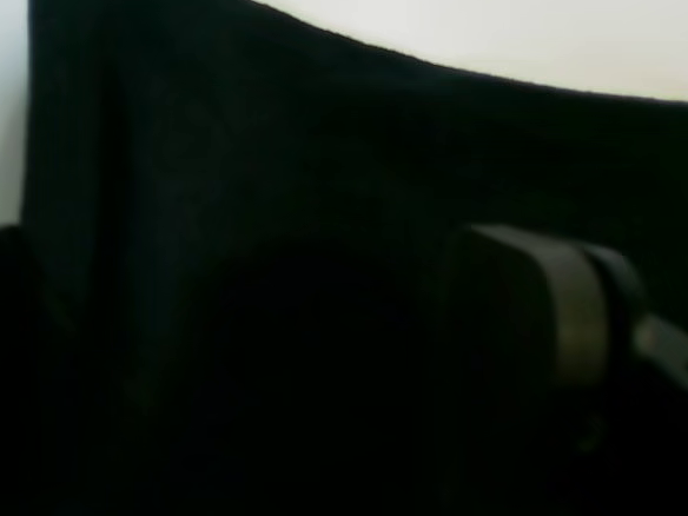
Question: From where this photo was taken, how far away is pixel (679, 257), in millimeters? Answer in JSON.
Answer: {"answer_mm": 141}

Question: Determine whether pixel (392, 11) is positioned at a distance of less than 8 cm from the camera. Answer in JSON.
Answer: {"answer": false}

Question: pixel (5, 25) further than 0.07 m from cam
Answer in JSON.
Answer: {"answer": true}

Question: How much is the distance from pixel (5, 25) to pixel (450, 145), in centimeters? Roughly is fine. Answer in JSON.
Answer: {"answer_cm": 10}

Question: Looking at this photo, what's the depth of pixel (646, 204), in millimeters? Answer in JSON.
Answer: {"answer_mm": 142}

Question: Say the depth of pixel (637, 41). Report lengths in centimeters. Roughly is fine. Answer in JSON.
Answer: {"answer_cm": 19}

